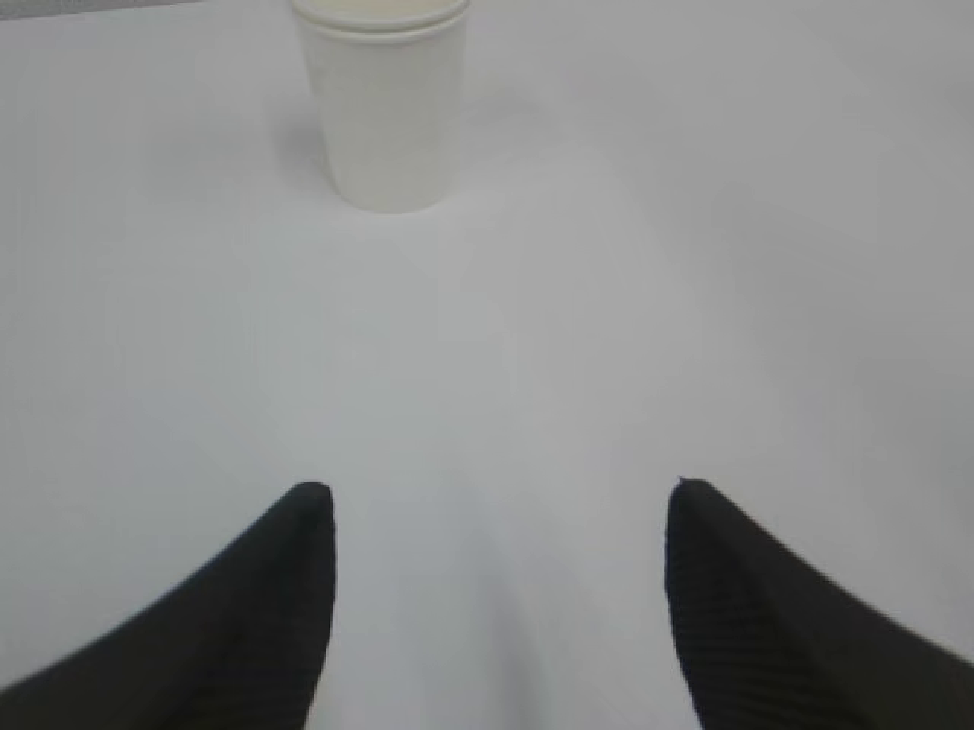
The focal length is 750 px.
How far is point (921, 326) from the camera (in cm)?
27.7
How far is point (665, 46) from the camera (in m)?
0.432
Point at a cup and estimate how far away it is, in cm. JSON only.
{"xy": [384, 99], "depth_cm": 27.3}
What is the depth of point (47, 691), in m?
0.066
